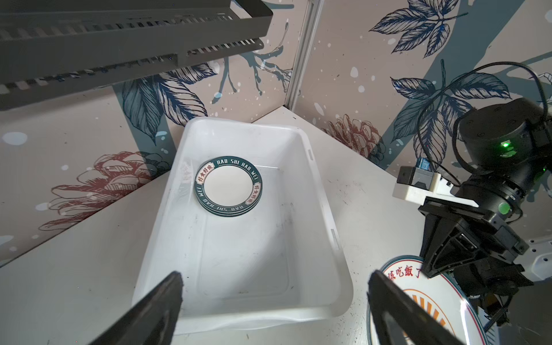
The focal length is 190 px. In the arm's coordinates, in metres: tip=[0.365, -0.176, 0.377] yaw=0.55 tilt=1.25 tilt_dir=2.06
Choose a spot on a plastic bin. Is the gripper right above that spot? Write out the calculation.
Plastic bin: pixel (239, 254)
Where the gripper would land: below the image
Gap right in the image: about -0.022 m
Gap up in the image: about 0.155 m
Image right, in the arm's axes = (cos(yaw), sin(yaw)) = (cos(0.55), sin(0.55)) = (0.853, 0.523)
Image up, in the arm's axes = (-sin(yaw), cos(yaw)) = (-0.523, 0.853)
Move = gap right * image right + gap up * image up = -0.022 * (0.853, 0.523) + 0.155 * (-0.523, 0.853) = (-0.100, 0.121) m
Goal = tip + move = (0.365, -0.176) + (-0.100, 0.121) = (0.265, -0.055) m
Length of the move = sqrt((-0.100)^2 + 0.121^2) = 0.157 m
Lined up (within 0.02 m)? 0.157 >= 0.02, so no
